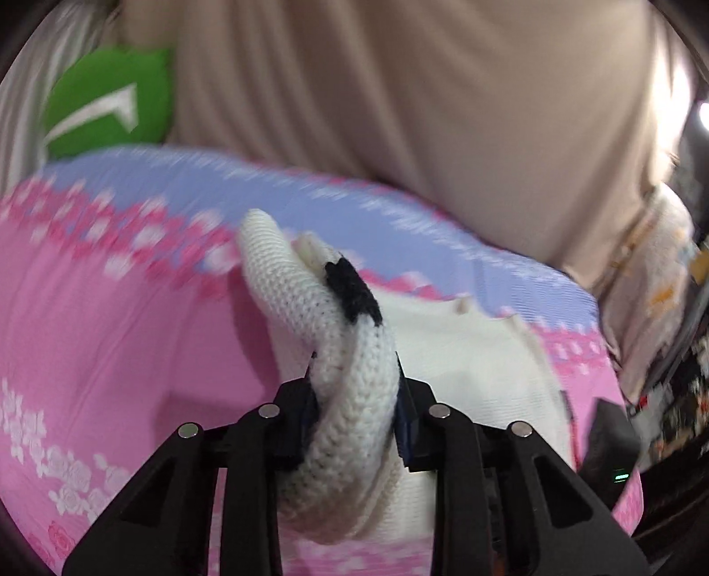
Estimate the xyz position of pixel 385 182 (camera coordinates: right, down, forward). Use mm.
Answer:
(66, -227, 563)

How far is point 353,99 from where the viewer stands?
1.337 ft

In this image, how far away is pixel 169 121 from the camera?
42.9 centimetres

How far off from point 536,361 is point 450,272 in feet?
0.648

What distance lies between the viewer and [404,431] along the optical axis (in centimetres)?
7.4

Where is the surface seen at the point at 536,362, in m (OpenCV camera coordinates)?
(0.245, 0.099, 0.303)

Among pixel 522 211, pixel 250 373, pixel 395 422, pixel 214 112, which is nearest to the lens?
pixel 395 422

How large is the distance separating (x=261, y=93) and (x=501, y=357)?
593 mm

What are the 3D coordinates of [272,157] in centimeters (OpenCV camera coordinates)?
(-17.8, -28.3, 53.2)

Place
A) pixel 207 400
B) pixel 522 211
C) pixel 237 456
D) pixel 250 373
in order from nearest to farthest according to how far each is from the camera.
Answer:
pixel 237 456 < pixel 207 400 < pixel 250 373 < pixel 522 211

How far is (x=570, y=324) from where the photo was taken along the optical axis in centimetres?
49.2

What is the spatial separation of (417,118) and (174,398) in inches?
20.47

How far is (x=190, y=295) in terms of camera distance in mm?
234

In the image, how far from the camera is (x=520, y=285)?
0.490m

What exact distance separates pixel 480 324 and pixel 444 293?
78mm

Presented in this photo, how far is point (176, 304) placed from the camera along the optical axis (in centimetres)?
22.0

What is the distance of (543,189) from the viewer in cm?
48.0

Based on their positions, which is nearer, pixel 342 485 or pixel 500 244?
pixel 342 485

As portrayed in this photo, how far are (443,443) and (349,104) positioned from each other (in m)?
0.517

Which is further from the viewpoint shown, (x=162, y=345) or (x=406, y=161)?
(x=406, y=161)

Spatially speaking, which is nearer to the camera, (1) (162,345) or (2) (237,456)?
(2) (237,456)

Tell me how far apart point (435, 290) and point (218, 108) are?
0.547 m

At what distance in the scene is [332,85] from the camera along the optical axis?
39.4 cm
